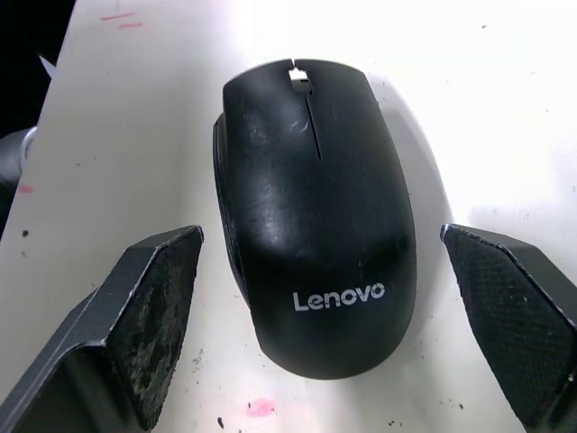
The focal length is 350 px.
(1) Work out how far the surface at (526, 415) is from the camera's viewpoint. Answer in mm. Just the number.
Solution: 67
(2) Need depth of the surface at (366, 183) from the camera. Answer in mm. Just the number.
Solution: 107
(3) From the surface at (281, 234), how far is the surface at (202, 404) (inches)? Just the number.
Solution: 2.7
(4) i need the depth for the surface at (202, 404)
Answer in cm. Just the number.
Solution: 12.0
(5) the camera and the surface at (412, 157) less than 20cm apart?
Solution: Yes
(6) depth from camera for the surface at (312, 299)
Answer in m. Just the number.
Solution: 0.096
